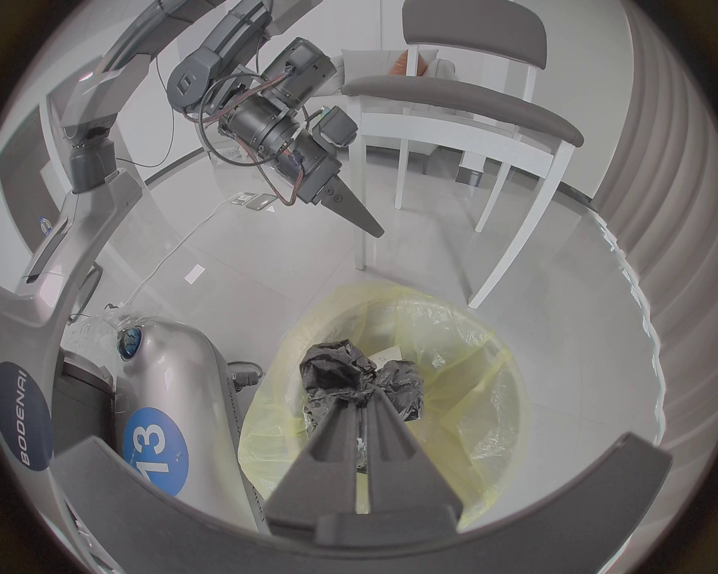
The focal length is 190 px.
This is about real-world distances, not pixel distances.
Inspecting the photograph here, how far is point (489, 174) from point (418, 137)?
4.317 ft

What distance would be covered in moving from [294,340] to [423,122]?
0.338m

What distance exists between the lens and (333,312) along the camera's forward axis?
0.195 m

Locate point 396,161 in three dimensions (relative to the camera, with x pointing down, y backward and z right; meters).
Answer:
(-0.844, -1.149, 0.252)

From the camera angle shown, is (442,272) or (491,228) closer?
(442,272)

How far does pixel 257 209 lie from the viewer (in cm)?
81.3

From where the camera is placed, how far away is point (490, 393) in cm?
15.9

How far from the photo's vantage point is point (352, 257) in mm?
598

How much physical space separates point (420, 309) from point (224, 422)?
239mm

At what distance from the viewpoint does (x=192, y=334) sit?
0.657 feet

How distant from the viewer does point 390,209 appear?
76.2 cm

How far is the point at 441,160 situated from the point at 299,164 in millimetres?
1459

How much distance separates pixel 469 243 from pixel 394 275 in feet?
1.088

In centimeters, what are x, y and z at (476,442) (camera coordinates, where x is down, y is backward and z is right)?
(15.2, -14.1, 11.6)

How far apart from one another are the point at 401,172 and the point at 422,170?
50.1cm

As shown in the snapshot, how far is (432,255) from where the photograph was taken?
59.4 centimetres

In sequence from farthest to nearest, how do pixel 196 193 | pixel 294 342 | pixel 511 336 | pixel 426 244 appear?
pixel 196 193
pixel 426 244
pixel 511 336
pixel 294 342

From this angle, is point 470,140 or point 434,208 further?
point 434,208

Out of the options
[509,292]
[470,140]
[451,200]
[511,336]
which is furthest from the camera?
[451,200]

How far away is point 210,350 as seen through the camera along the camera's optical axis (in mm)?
194

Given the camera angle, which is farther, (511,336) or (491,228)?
(491,228)

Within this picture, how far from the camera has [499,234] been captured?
0.667 metres

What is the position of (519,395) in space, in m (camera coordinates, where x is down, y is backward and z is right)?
(0.104, -0.140, 0.156)
